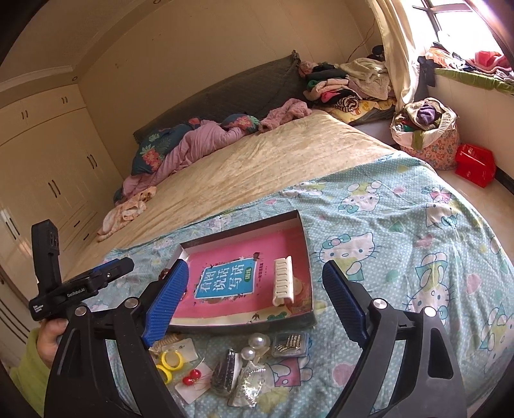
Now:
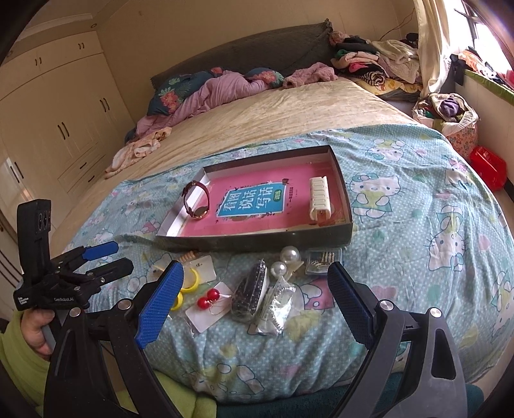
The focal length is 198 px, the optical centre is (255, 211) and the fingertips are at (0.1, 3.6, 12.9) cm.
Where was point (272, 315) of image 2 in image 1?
[244, 393]
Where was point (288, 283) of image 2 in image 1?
[258, 365]
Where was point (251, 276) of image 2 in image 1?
[223, 360]
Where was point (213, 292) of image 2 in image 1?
[194, 373]
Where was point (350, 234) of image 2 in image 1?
[313, 318]
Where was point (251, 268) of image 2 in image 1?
[225, 351]
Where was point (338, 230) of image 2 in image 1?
[298, 318]
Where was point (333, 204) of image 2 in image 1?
[301, 280]
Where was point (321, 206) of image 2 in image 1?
[283, 294]
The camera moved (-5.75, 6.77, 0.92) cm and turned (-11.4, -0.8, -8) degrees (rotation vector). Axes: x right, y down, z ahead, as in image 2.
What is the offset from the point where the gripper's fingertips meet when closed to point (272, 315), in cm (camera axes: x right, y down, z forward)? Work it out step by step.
Match in image 1: (244, 393)
Lens distortion: too large to triangulate
Depth ≈ 19.4 cm
Right of the camera ≈ 1.9 cm
Down from the camera ≈ 11.3 cm
Offset = (right, down, depth) - fingertips = (1.9, 11.3, 19.4) - (0.1, 3.6, 12.9) = (1.8, 7.7, 6.5) cm
Would the fingertips close on that exact spot? no
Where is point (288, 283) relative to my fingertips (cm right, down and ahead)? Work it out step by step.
Match in image 1: (258, 365)
Lens distortion: too large to triangulate
Depth ≈ 23.3 cm
Right of the camera ≈ 4.2 cm
Down from the camera ≈ 9.0 cm
Offset = (right, down, depth) - fingertips = (4.2, 9.0, 23.3) - (0.1, 3.6, 12.9) = (4.1, 5.4, 10.4) cm
Would the fingertips close on that exact spot? no
